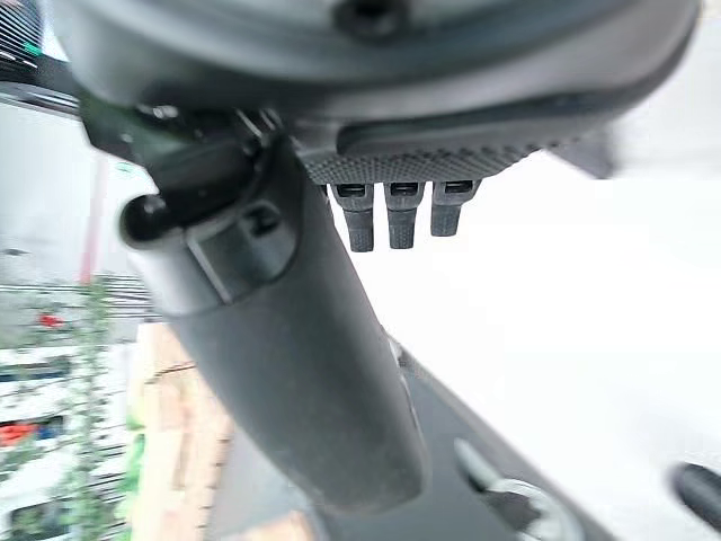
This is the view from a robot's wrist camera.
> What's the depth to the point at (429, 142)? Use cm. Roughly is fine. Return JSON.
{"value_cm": 6}
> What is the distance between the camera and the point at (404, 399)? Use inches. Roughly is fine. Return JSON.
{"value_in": 3}
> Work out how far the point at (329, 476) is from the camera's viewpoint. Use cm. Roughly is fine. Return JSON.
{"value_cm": 8}
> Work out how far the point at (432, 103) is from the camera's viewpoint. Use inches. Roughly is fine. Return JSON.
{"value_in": 2}
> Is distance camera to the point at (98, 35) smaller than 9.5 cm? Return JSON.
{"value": true}
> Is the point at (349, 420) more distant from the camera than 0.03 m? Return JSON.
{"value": true}
